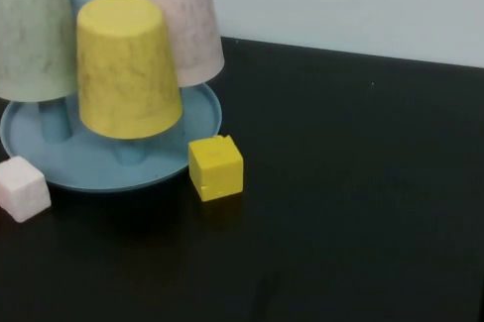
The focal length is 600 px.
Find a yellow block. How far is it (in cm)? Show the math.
Pixel: (216, 163)
Opposite edges: (210, 137), (222, 196)
Span in pixels = sqrt((222 - 210)^2 + (196 - 137)^2) = 60 px
True span: about 4.6 cm
Depth = focal length * true span / span in pixels = 600 * 4.6 / 60 = 46.0 cm
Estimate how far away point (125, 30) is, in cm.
35.9
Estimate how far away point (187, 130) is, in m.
0.499
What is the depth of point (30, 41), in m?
0.391
